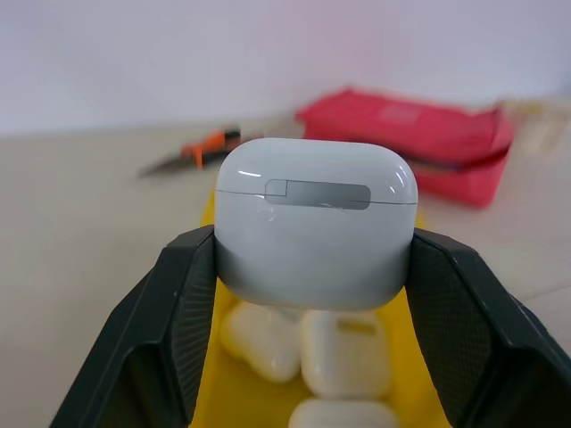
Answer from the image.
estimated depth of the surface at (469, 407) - 64 mm.
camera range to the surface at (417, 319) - 86 mm.
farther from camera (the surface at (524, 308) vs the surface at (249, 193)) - The surface at (249, 193).
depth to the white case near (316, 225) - 85 mm.
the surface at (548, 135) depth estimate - 481 mm.
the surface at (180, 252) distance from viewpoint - 76 mm.
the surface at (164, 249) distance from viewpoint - 78 mm.
